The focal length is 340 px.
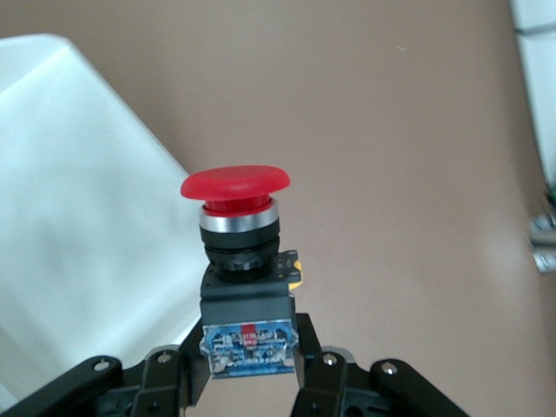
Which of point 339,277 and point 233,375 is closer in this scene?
point 233,375

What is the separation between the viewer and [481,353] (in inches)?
19.14

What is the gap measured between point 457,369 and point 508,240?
0.20 m

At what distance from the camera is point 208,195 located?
12.4 centimetres

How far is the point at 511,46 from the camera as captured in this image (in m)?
0.51

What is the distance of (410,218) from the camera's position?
1.575 feet

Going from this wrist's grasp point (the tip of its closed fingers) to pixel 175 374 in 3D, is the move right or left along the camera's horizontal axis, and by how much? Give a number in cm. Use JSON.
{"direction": "left", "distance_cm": 2.3}

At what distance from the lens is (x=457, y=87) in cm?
49.5

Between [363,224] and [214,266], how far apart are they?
36.7cm

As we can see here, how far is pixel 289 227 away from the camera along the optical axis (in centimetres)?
45.8

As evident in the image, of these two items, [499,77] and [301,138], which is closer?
[301,138]

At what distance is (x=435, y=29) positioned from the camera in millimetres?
494

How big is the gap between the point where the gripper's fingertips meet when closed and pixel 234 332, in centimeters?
4.1

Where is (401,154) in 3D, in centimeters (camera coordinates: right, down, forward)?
(17.5, -8.0, 48.2)

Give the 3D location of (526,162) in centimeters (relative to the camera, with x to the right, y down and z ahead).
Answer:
(37.3, -7.2, 50.4)

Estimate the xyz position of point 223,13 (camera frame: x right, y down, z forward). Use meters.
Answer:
(-0.078, -0.270, 0.458)

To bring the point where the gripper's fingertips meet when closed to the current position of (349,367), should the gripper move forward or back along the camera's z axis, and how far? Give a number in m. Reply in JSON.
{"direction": "back", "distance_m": 0.045}

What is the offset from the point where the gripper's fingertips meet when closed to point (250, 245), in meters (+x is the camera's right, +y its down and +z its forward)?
(0.000, -0.047, -0.041)

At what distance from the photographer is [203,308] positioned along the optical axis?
0.406ft

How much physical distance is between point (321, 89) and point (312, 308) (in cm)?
30.5

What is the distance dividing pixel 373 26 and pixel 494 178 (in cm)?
28.7

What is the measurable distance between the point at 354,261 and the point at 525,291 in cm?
26.9

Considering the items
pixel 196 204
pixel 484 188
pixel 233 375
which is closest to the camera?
pixel 233 375

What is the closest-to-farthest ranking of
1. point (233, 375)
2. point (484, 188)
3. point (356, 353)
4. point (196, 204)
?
point (233, 375)
point (196, 204)
point (356, 353)
point (484, 188)

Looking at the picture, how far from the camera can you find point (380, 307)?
0.47m

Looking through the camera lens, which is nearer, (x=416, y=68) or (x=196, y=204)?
(x=196, y=204)

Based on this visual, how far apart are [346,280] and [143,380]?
0.39 m
